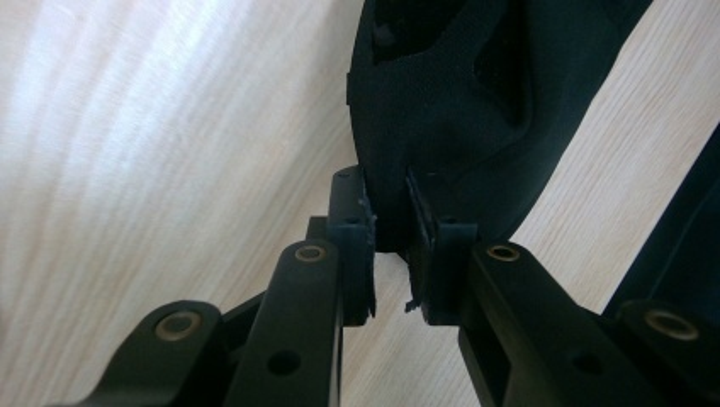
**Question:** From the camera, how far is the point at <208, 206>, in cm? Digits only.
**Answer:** 13.4

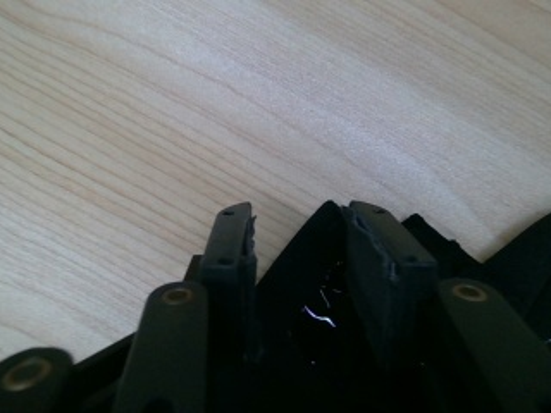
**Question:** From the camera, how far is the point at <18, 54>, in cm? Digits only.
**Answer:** 12.3

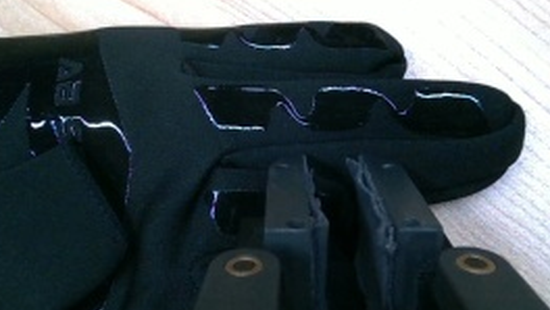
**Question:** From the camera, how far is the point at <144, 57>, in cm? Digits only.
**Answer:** 9.6

